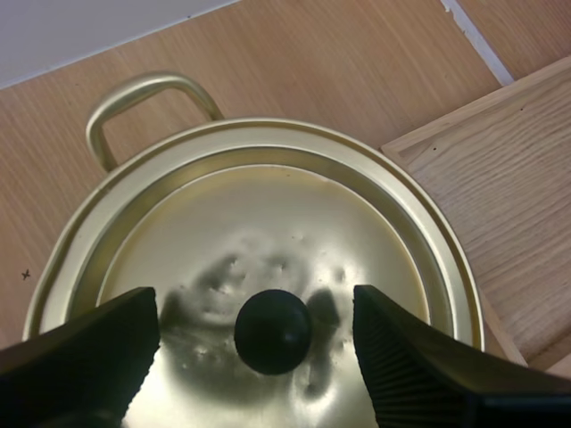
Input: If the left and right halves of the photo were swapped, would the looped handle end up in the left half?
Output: No.
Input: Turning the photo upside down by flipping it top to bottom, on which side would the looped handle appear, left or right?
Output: Left.
